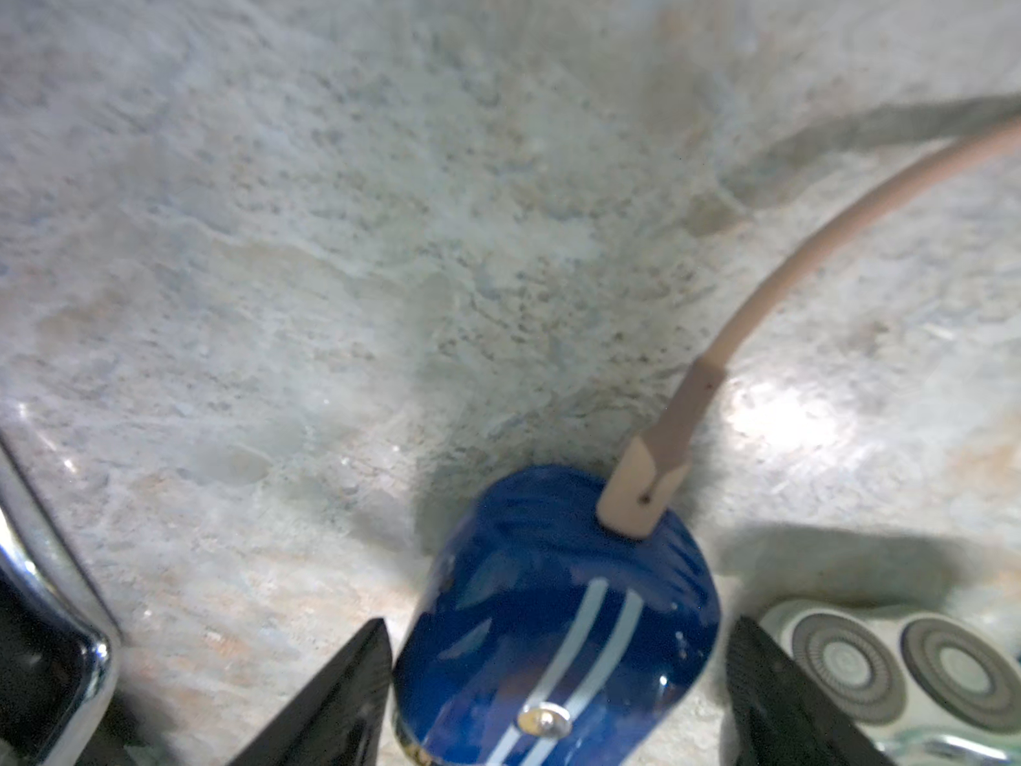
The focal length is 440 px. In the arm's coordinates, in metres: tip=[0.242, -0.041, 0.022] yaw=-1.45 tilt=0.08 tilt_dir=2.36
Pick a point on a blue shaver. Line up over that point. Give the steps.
Blue shaver: pixel (538, 580)
Spot straight below the gripper: (561, 631)
Gap right in the picture ≈ -0.004 m
Gap up in the picture ≈ 0.027 m
Picture right, in the arm's axes = (cos(yaw), sin(yaw)) = (cos(-1.45), sin(-1.45)) = (0.121, -0.993)
Picture up, in the arm's axes = (-sin(yaw), cos(yaw)) = (0.993, 0.121)
Move = gap right * picture right + gap up * picture up = -0.004 * (0.121, -0.993) + 0.027 * (0.993, 0.121) = (0.026, 0.007) m
Goal = tip + move = (0.242, -0.041) + (0.026, 0.007) = (0.268, -0.034) m
Distance to move = sqrt(0.026^2 + 0.007^2) = 0.027 m
Lined up to begin with (within 0.02 m)? 0.027 >= 0.02, so no
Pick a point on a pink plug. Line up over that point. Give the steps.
Pink plug: pixel (647, 486)
Spot straight below the gripper: (561, 631)
Gap right in the picture ≈ 0.016 m
Gap up in the picture ≈ 0.033 m
Picture right, in the arm's axes = (cos(yaw), sin(yaw)) = (cos(-1.45), sin(-1.45)) = (0.121, -0.993)
Picture up, in the arm's axes = (-sin(yaw), cos(yaw)) = (0.993, 0.121)
Move = gap right * picture right + gap up * picture up = 0.016 * (0.121, -0.993) + 0.033 * (0.993, 0.121) = (0.035, -0.012) m
Goal = tip + move = (0.242, -0.041) + (0.035, -0.012) = (0.277, -0.053) m
Distance to move = sqrt(0.035^2 + (-0.012)^2) = 0.037 m
Lined up to begin with (within 0.02 m)? 0.037 >= 0.02, so no
